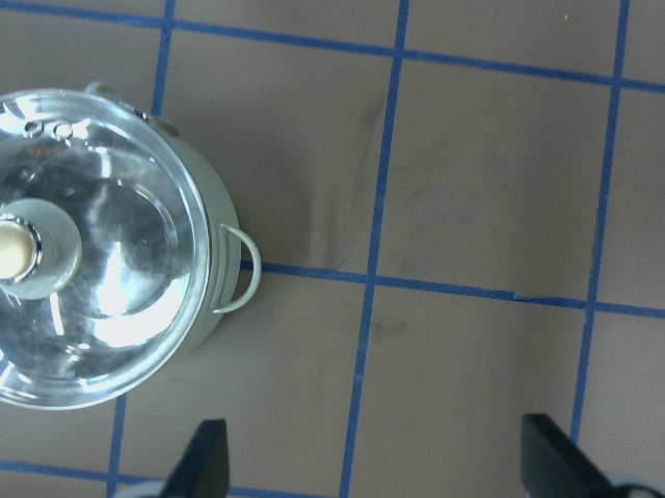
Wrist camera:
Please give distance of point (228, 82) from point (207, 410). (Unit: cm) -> 34.1 centimeters
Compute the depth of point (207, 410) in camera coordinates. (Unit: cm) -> 50.0 centimeters
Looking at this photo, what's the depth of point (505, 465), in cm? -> 50.8 centimeters
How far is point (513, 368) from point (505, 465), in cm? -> 10.3 centimeters
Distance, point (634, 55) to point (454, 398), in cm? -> 41.0 centimeters
